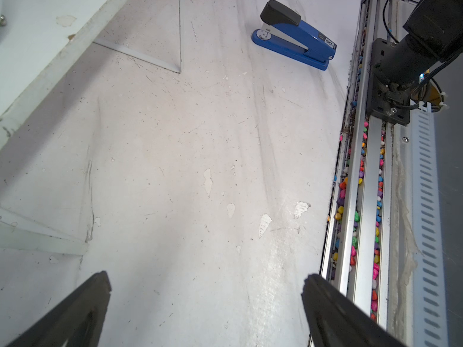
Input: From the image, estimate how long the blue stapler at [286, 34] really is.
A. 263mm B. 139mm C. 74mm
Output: B
